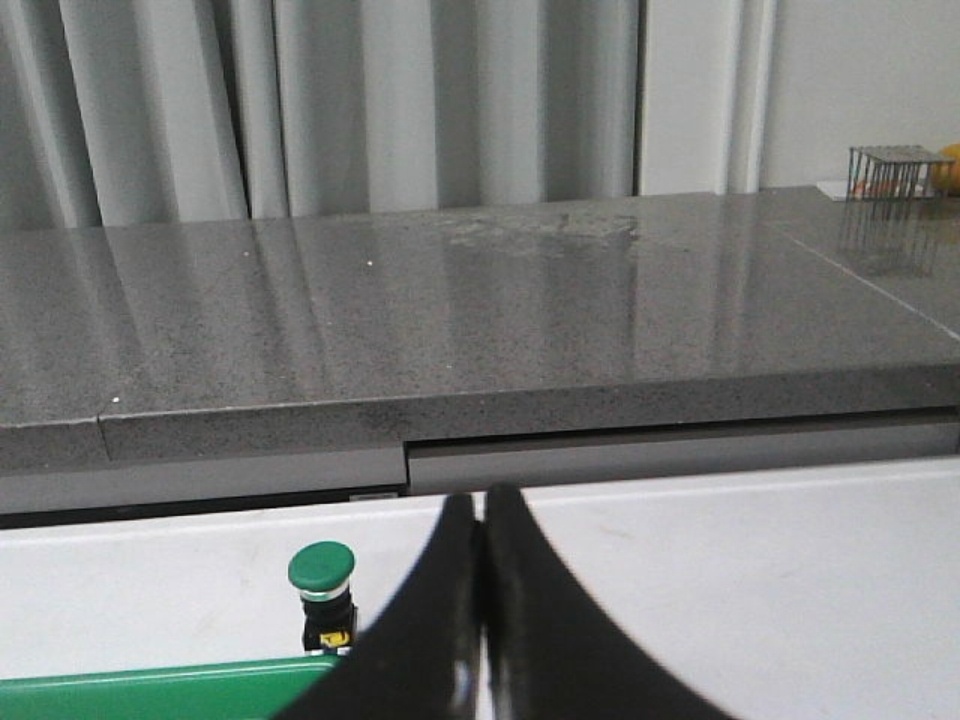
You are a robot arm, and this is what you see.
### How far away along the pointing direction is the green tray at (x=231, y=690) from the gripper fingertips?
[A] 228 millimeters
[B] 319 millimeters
A

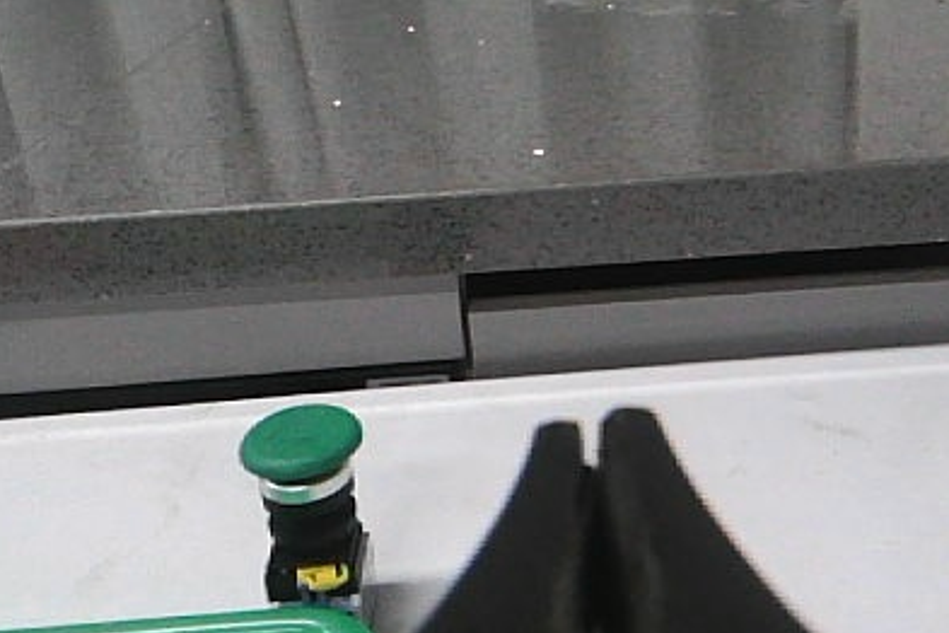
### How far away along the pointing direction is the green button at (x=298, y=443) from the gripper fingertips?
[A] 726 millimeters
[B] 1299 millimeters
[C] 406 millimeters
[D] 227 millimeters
D

